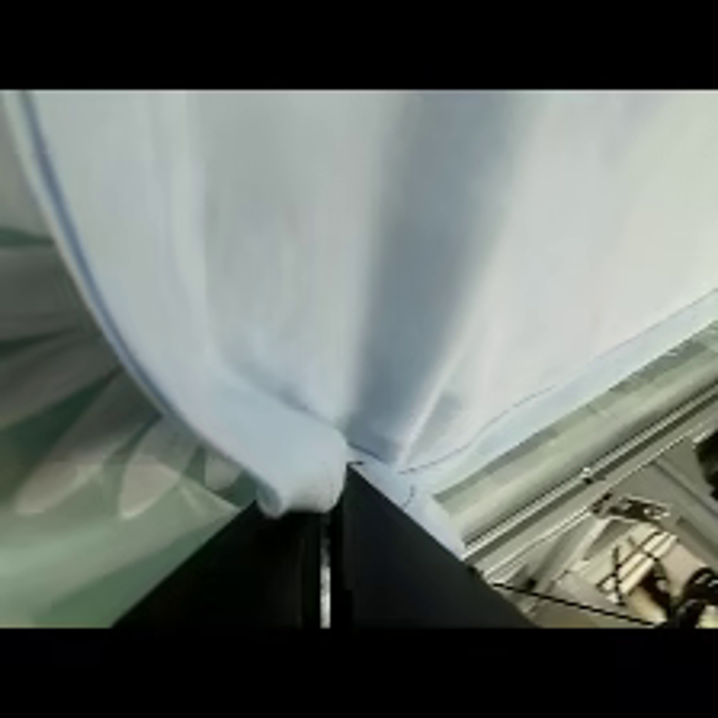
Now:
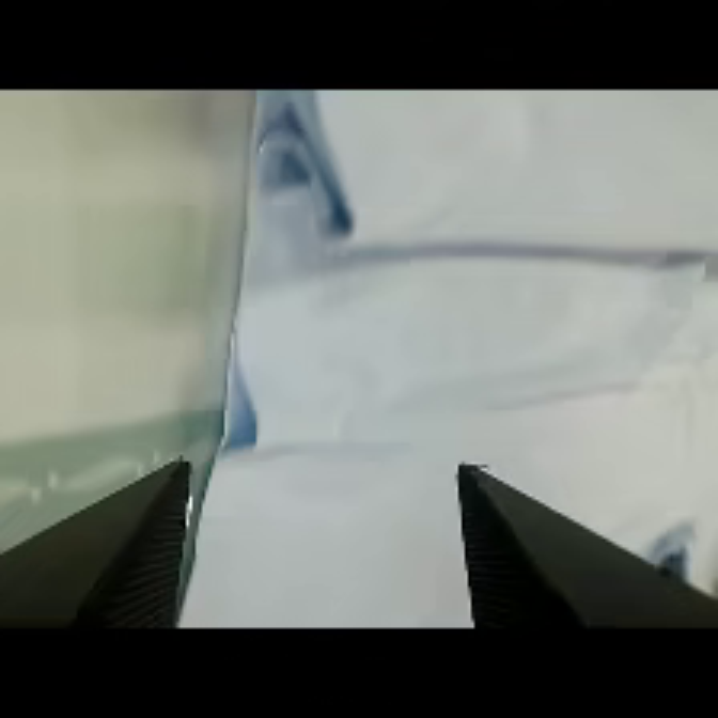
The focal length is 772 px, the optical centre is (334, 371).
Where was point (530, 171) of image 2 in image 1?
out of view
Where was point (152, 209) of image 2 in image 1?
out of view
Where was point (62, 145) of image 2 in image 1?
out of view
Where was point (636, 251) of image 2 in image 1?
out of view
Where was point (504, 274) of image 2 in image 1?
out of view
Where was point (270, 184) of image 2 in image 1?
out of view
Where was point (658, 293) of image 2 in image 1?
out of view
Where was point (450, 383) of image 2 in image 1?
out of view
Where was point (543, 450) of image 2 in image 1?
out of view
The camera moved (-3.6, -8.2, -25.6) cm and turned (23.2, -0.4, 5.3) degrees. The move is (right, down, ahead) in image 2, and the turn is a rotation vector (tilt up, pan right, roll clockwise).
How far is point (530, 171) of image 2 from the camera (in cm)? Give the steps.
In image 1: out of view, so can't triangulate
Depth by eye ≈ 33.5 cm
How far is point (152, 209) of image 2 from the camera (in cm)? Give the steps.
In image 1: out of view, so can't triangulate
Depth by eye ≈ 23.3 cm
